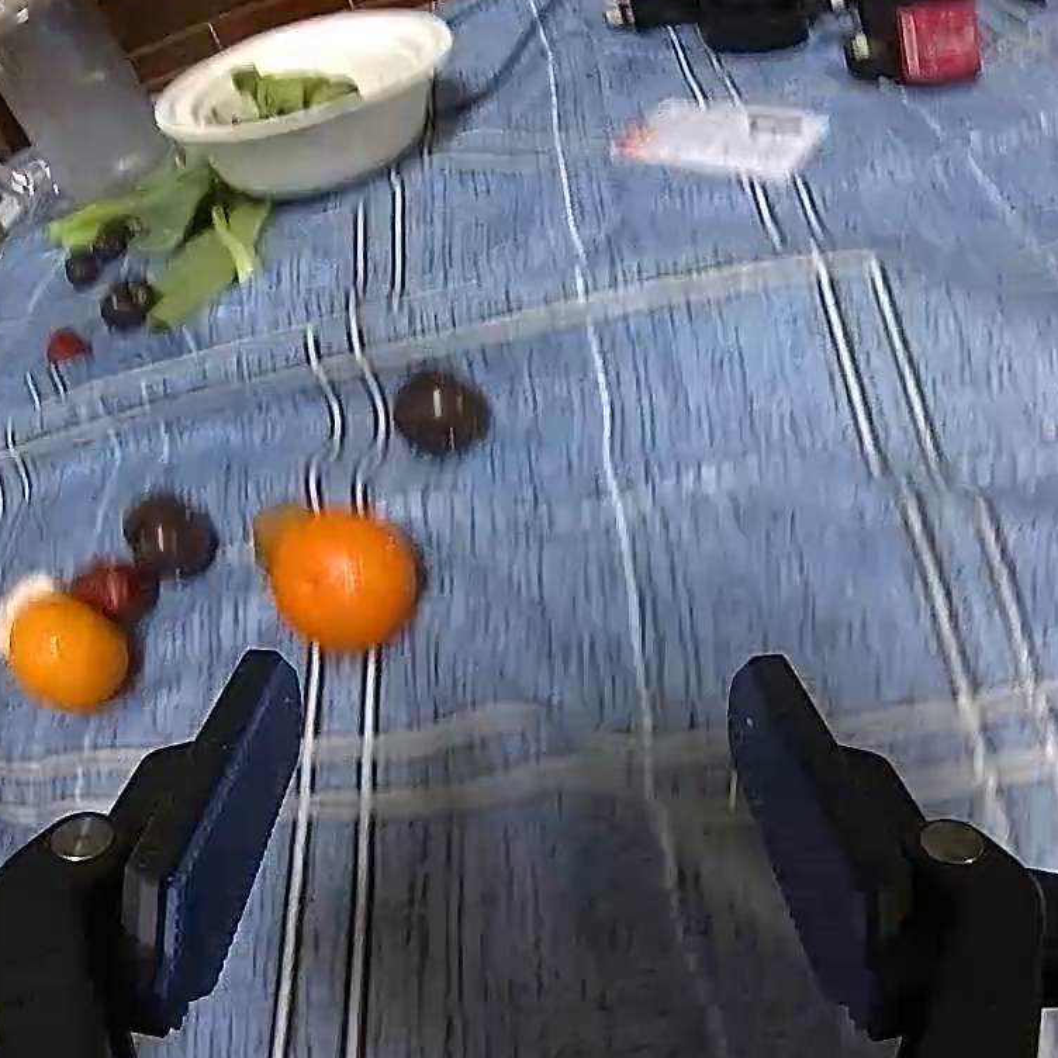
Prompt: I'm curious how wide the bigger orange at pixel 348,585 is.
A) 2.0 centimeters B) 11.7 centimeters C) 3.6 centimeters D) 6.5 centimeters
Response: C

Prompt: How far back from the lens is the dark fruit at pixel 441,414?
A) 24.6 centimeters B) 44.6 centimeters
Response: A

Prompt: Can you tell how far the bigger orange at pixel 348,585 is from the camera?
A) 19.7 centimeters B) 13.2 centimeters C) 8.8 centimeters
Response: A

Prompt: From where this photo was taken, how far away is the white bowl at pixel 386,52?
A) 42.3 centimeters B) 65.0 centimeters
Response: A

